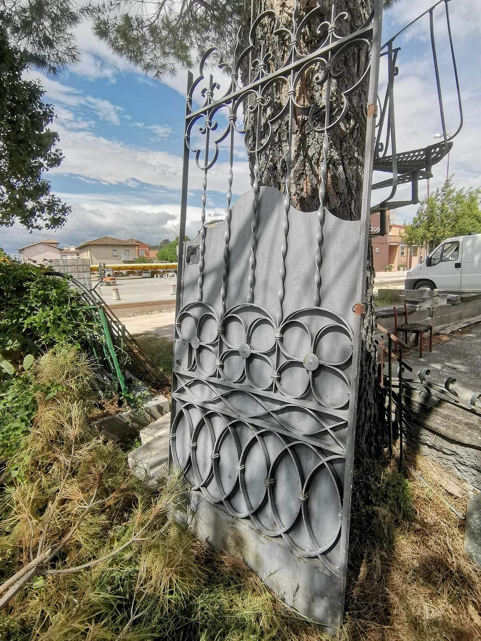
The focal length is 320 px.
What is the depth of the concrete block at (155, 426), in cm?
278.9
